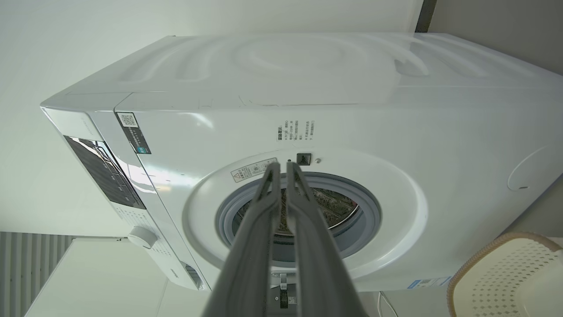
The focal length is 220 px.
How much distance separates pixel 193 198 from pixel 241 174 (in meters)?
0.106

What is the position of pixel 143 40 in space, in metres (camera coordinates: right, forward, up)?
(-0.473, 0.736, 0.401)

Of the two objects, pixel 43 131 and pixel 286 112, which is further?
pixel 43 131

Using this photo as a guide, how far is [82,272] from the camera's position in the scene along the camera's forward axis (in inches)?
47.95

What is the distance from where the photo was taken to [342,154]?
33.3 centimetres

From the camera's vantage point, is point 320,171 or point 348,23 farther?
point 348,23

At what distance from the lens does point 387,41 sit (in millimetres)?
563

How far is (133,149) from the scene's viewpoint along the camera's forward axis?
308 mm

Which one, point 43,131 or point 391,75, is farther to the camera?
point 43,131

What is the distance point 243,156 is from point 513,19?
0.661 metres

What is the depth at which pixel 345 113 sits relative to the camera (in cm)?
27.1

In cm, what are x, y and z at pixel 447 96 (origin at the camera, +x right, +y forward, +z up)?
(22.0, 28.1, 7.9)

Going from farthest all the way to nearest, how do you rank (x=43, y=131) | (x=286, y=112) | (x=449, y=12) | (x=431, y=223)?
(x=43, y=131) → (x=449, y=12) → (x=431, y=223) → (x=286, y=112)

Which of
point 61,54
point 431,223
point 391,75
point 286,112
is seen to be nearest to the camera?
point 286,112

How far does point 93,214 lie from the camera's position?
4.117 ft

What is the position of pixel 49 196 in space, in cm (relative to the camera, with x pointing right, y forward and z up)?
(-129.0, 115.2, -22.3)

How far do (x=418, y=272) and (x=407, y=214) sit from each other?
26.2cm

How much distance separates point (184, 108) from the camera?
269 mm

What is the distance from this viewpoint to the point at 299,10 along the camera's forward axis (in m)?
0.715

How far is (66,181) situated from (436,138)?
155.8 cm

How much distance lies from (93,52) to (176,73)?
2.142 feet

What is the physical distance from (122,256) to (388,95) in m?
1.650

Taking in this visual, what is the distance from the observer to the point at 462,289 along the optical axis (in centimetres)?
45.4
